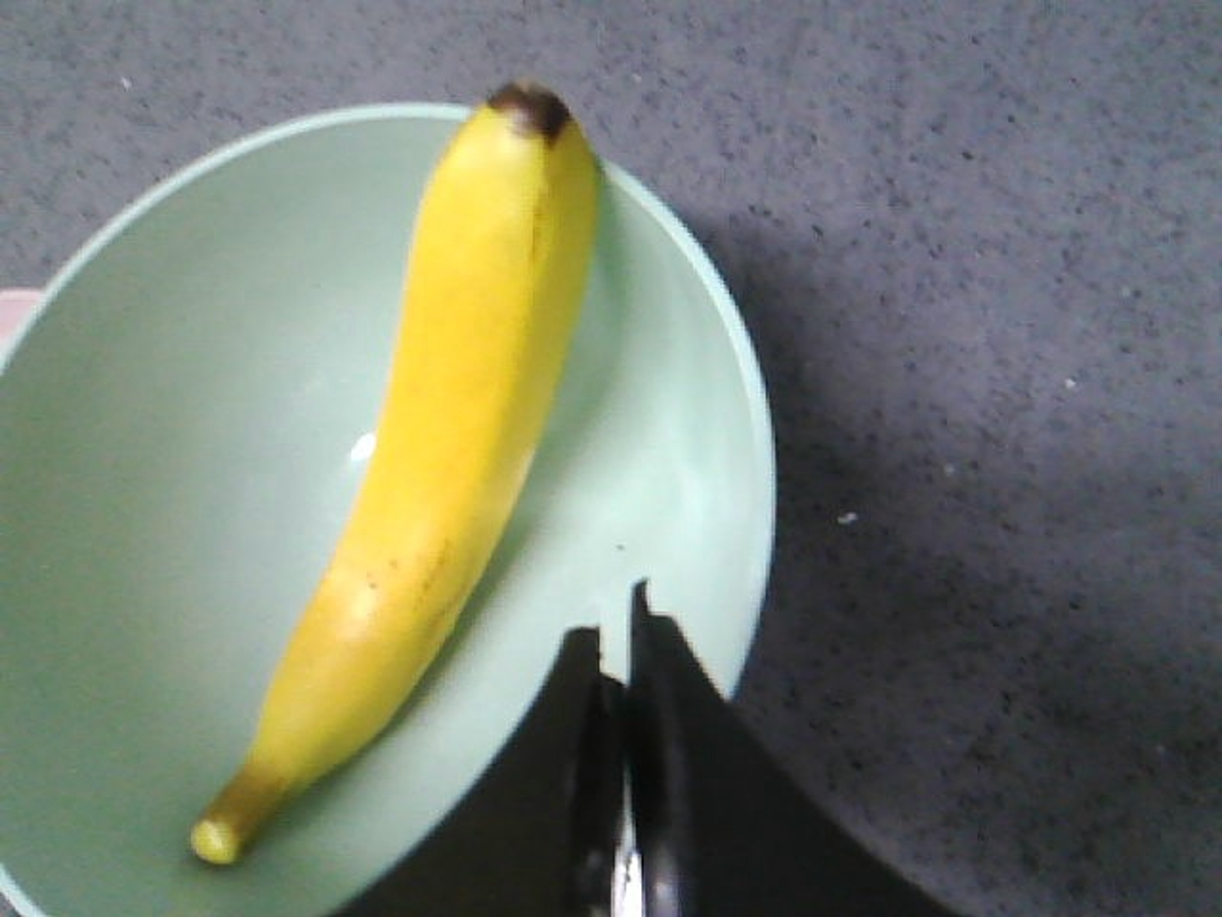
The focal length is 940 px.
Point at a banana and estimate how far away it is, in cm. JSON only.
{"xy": [503, 239], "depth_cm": 19.8}
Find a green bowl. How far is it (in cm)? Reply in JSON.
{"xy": [197, 371], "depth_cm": 27.0}
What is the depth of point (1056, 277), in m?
0.28
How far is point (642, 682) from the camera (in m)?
0.10
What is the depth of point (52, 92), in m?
0.40
